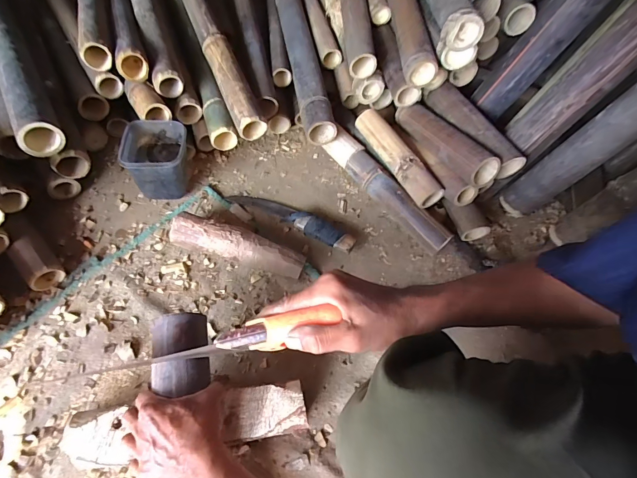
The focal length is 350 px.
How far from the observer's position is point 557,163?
26.39 inches

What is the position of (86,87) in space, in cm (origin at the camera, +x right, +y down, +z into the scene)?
(-48.3, -31.4, 68.8)

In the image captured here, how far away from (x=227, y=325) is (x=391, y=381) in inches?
17.52

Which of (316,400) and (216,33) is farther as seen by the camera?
(216,33)

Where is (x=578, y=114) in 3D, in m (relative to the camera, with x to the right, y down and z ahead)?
(0.422, -0.205, 0.622)

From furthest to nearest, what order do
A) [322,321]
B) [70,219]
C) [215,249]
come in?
[70,219] > [215,249] > [322,321]

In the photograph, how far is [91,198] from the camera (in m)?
0.695

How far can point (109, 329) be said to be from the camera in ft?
1.841

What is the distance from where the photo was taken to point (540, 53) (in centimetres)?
65.2

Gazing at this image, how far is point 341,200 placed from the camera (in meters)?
0.760

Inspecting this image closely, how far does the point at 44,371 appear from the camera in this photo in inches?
20.42

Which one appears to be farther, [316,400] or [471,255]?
[471,255]

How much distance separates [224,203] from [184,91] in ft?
0.801

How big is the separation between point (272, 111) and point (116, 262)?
44.9cm

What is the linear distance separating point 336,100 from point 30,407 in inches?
32.11

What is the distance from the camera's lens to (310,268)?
675 millimetres

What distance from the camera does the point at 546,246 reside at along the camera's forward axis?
0.748 metres

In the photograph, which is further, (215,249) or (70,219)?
(70,219)

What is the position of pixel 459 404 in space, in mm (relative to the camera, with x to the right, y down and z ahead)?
(73, 88, 192)

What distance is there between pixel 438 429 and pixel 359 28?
28.96 inches

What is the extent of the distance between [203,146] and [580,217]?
760mm

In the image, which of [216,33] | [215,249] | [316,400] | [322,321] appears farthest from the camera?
[216,33]

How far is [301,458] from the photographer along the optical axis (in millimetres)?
508
